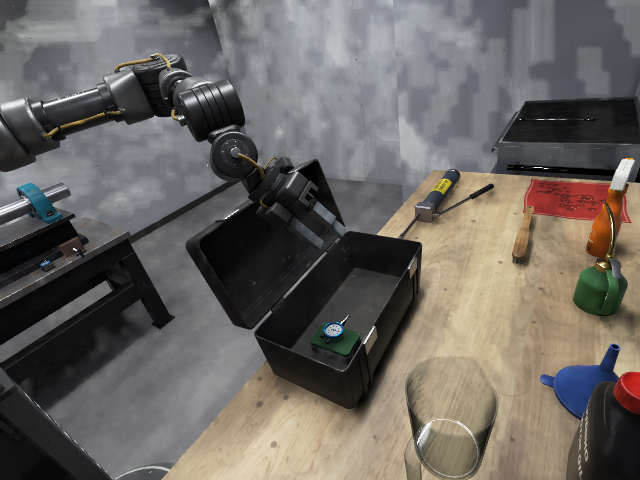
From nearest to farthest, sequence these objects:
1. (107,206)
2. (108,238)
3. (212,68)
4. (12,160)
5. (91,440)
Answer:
(12,160), (91,440), (108,238), (107,206), (212,68)

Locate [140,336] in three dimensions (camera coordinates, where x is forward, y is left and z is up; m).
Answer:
(2.238, 1.180, -0.634)

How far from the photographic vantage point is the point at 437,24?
2126 millimetres

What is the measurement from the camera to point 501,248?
0.941 metres

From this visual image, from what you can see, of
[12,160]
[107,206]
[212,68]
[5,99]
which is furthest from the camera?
[212,68]

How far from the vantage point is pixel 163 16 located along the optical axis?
330.0cm

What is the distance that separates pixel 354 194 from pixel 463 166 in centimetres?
122.8

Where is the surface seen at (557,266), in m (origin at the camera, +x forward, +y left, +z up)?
(0.845, -0.589, -0.066)

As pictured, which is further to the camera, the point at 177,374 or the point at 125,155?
the point at 125,155

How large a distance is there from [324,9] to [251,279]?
3.121 meters

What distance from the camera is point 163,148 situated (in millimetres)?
3534

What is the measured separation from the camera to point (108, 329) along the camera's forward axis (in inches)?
92.74

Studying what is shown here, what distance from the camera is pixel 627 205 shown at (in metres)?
1.009

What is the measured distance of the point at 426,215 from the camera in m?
1.100

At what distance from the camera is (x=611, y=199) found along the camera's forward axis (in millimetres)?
790

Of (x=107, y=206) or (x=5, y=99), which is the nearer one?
(x=5, y=99)

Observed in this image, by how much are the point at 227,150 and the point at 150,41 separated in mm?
3568

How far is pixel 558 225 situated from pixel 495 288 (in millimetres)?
353

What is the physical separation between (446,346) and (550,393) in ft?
0.606

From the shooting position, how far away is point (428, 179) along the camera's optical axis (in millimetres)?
1395

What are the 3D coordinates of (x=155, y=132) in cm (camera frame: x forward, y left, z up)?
(343.7, 166.0, 108.5)

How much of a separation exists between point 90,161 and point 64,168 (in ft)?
0.693

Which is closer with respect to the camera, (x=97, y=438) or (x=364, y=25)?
(x=97, y=438)
